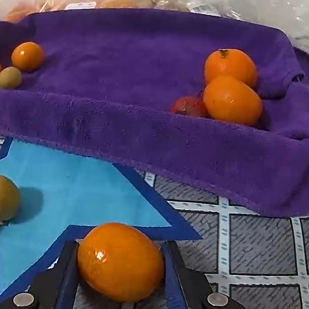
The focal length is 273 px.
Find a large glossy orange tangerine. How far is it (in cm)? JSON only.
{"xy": [120, 262], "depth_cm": 10.0}
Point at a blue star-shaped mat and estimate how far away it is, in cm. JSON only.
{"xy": [67, 195], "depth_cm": 15.4}
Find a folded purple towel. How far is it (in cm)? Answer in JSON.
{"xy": [115, 125], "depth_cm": 14.8}
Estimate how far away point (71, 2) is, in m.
0.340
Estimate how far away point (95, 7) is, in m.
0.314
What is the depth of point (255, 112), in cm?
15.0
